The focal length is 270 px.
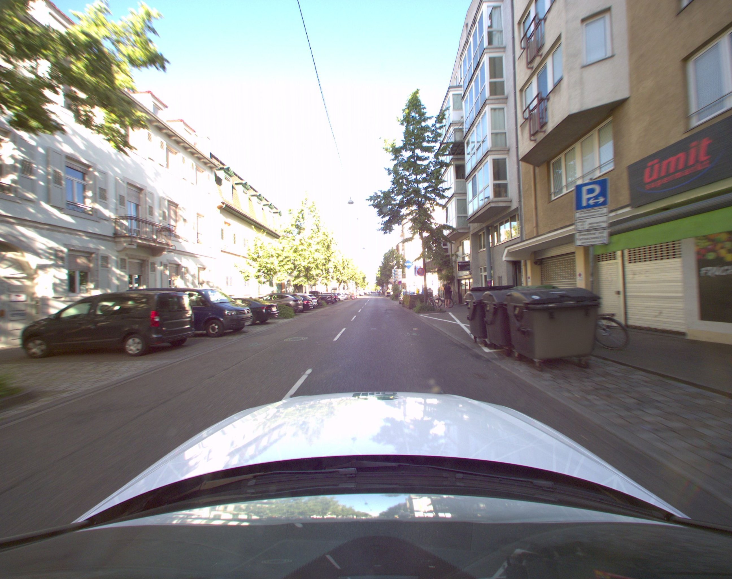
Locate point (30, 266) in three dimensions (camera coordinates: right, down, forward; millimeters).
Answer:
(-12454, -760, 10007)

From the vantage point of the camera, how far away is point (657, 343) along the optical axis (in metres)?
6.12

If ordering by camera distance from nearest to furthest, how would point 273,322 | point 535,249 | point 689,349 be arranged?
1. point 689,349
2. point 535,249
3. point 273,322

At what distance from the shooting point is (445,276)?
78.6 feet

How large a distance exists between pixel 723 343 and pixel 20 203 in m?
20.5

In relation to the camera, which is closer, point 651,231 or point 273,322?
point 651,231

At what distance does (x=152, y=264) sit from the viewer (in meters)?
15.2

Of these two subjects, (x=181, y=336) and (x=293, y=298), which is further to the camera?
(x=293, y=298)

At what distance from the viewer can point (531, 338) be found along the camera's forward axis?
498cm

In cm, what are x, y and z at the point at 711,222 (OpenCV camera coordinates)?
(511, -97, 411)

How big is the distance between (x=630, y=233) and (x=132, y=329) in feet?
39.6

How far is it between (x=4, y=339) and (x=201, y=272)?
10833mm

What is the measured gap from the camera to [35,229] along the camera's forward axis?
9.98 metres

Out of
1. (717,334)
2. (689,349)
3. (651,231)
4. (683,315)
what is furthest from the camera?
(683,315)

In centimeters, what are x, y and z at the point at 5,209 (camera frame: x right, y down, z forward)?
(-1224, -257, 917)

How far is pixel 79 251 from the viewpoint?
11639 millimetres

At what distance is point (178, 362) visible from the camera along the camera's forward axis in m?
6.81

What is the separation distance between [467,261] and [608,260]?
11404 millimetres

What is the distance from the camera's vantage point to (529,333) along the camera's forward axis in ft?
16.0

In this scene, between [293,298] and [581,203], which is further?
[293,298]

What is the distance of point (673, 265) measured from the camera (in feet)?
23.5

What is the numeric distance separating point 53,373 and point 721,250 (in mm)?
14481

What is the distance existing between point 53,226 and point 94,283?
2.67 meters
